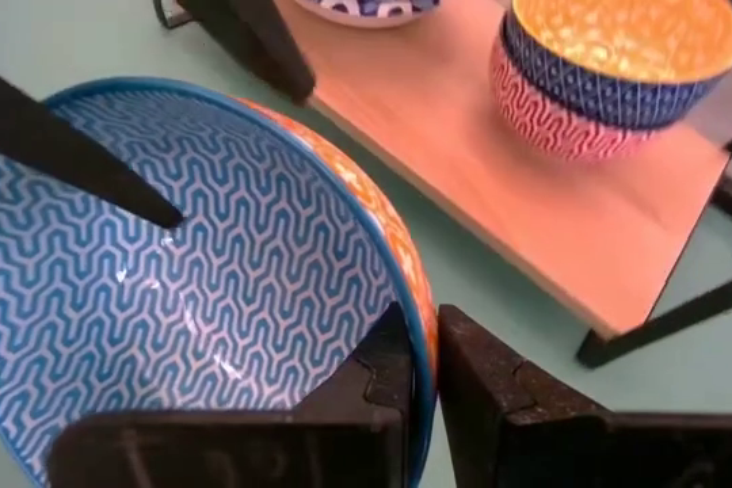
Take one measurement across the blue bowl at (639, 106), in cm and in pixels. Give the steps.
True size ≈ 10.4 cm
Edges: (508, 52), (691, 107)
Apparent size = √((691 − 508)² + (107 − 52)²) = 191 px
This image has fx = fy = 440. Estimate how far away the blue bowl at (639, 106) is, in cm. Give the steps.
Distance from the camera = focal length × true size / apparent size = 440 × 10.4 / 191 = 24.0 cm
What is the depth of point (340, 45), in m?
0.321
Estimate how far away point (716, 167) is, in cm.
31.7
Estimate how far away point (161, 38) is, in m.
0.363
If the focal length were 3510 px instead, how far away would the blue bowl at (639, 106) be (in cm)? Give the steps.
Distance from the camera = focal length × true size / apparent size = 3510 × 10.4 / 191 = 191.1 cm
